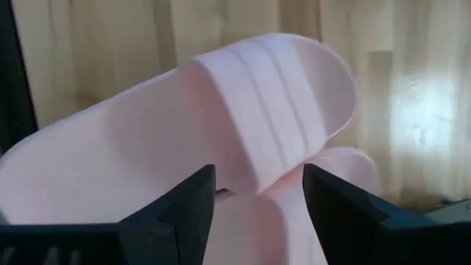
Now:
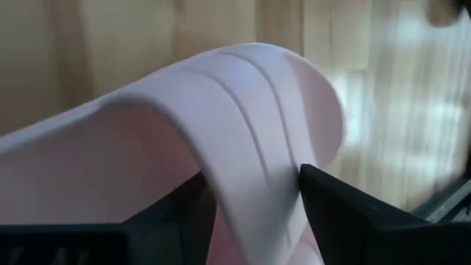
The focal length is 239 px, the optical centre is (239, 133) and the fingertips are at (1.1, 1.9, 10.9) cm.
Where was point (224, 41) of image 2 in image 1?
[254, 32]
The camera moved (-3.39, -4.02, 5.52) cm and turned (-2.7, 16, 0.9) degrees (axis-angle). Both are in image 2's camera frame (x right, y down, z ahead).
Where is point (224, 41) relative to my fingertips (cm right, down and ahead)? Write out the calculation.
Match in image 1: (254, 32)
Lens distortion: small
With the camera's turn undone = (254, 32) rotated by (2.7, -16, -0.9) degrees = (184, 16)
Shift in x = 184 - 224 = -40 px
Pixels from centre = 184 - 239 = -55 px
Depth = (focal length * move right - pixels from centre * move ahead) / shift = (239 * (-3.39) - (-55) * 5.52) / (-40) = (-810.21 - (-303.6)) / (-40) = -506.61 / (-40) = 12.7 cm
Right of the camera = (x - centre x) * depth / focal length = (224 - 239) * 12.7 / 239 = -0.8 cm
Down from the camera = (y - centre y) * depth / focal length = (41 - 133) * 12.7 / 239 = -4.9 cm
Offset = (right, down, depth) - fingertips = (-0.8, -4.9, 12.7) - (1.1, 1.9, 10.9) = (-1.9, -6.8, 1.8) cm
Would closing now pinch that exact spot? no
